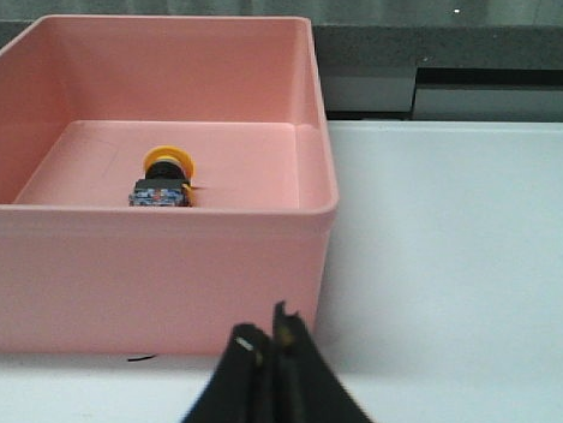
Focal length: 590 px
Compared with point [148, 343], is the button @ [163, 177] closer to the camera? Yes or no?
No.
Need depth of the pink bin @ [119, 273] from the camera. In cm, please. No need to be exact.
Approximately 29cm.
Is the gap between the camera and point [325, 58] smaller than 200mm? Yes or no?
No.
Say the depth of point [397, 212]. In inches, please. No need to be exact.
Approximately 18in.
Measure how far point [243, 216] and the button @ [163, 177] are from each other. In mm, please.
Approximately 176mm.
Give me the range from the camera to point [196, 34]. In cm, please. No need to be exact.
Approximately 53cm.
